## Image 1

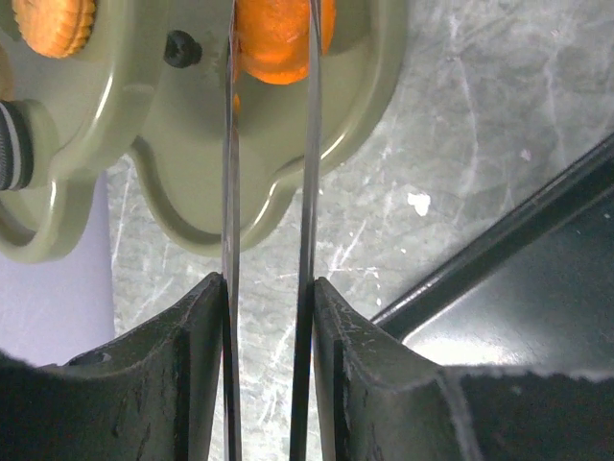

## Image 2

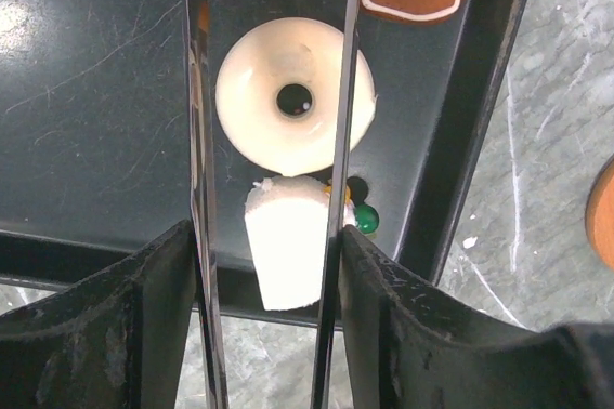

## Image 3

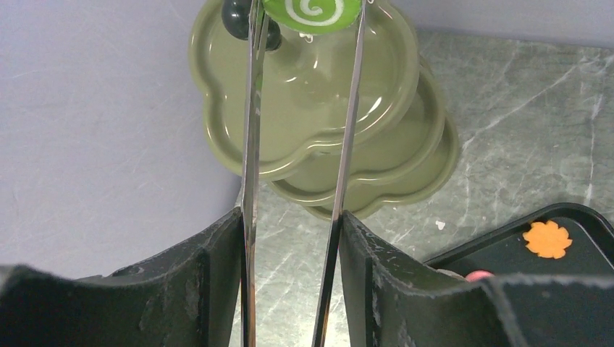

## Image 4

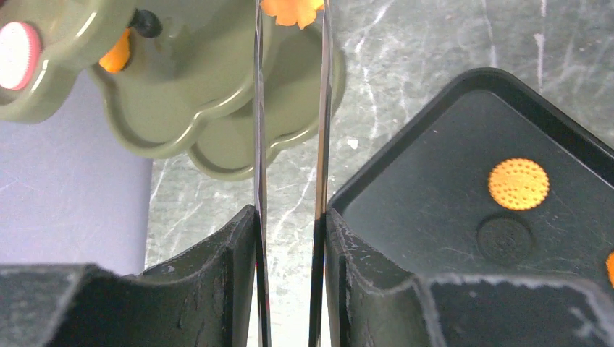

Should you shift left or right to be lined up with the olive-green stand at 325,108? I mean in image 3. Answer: Right.
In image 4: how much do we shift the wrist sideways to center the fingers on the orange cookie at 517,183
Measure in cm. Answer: Right: 20.3 cm.
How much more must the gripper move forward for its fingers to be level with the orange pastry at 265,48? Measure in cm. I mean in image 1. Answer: 6.9 cm.
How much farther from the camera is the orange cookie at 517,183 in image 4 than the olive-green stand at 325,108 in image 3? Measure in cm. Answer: 5.6 cm.
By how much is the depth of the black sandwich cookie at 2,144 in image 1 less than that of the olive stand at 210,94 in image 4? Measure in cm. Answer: 8.5 cm.
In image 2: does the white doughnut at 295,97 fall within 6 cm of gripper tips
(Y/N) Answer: N.
